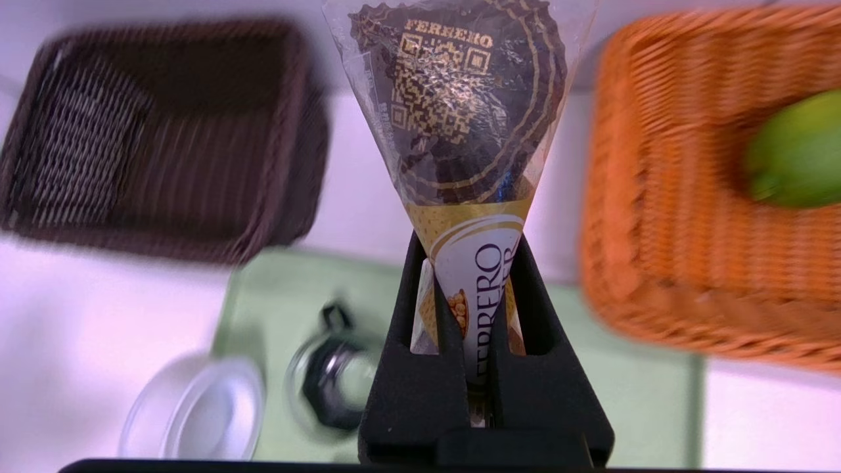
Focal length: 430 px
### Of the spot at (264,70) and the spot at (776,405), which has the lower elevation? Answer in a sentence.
Of the spot at (264,70) and the spot at (776,405), the spot at (776,405) is lower.

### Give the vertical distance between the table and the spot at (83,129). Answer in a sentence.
The spot at (83,129) is 62 millimeters above the table.

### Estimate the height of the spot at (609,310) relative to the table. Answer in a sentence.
Relative to the table, the height of the spot at (609,310) is 87 millimeters.

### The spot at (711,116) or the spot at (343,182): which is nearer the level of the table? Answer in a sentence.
Of the spot at (711,116) and the spot at (343,182), the spot at (343,182) is lower.

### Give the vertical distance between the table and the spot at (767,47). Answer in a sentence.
Relative to the table, the height of the spot at (767,47) is 79 millimeters.

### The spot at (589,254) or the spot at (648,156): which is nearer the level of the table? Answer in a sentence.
The one that's lower is the spot at (648,156).

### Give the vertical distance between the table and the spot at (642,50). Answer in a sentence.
Relative to the table, the height of the spot at (642,50) is 82 millimeters.

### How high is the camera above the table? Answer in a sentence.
The lens's height over the table is 338 millimeters.

